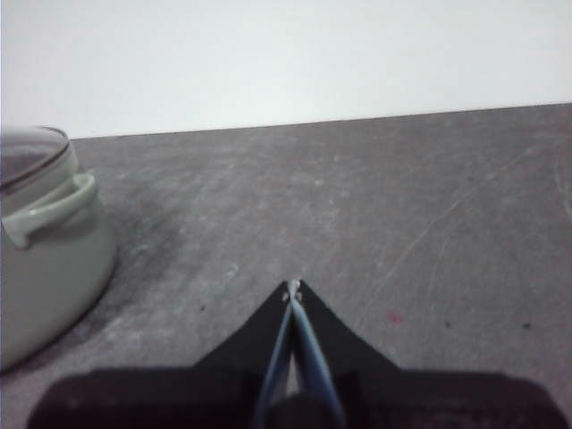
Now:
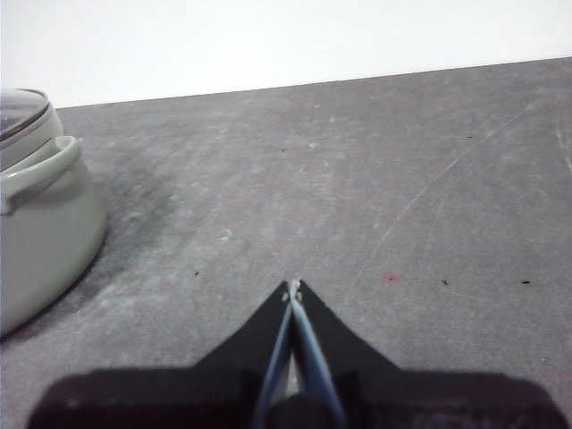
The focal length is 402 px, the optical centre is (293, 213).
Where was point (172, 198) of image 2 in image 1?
[180, 232]
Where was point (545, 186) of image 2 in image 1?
[544, 230]
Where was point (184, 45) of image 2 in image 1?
[196, 83]
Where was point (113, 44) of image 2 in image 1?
[128, 80]
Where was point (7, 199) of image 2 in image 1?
[26, 235]
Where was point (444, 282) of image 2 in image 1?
[447, 324]
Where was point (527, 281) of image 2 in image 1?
[528, 326]
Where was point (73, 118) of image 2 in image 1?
[86, 150]
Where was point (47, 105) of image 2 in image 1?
[67, 144]
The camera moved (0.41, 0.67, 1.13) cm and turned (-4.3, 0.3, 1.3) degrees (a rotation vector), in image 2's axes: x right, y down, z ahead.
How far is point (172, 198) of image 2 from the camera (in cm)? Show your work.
Same point in image 1: (180, 232)
Lens distortion: small
Corrected for the turn = (180, 232) rotated by (4.3, -0.3, -1.3) degrees = (178, 204)
Parallax in x = 178 - 172 = 6 px, too small to triangulate
Estimated depth ≈ 45.6 cm
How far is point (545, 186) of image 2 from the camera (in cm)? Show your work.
Same point in image 1: (544, 230)
Lens distortion: small
Corrected for the turn = (544, 230) rotated by (4.3, -0.3, -1.3) degrees = (541, 194)
Parallax in y = 194 - 186 = 8 px, too small to triangulate
Estimated depth ≈ 36.7 cm
